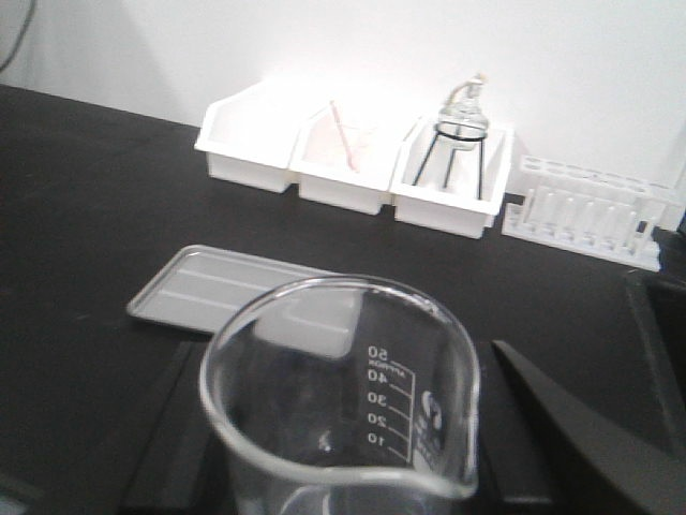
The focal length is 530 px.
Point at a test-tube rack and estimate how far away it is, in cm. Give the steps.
Pixel: (580, 209)
Edge pixels: (581, 252), (601, 172)
Span in pixels = √((601 − 581)² + (252 − 172)²) = 82 px
Actual span ≈ 12.4 cm
Depth = focal length × actual span ÷ span in pixels = 530 × 12.4 ÷ 82 = 80.1 cm
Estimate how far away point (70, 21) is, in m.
1.069
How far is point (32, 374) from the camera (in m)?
0.476
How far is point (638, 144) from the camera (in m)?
0.864
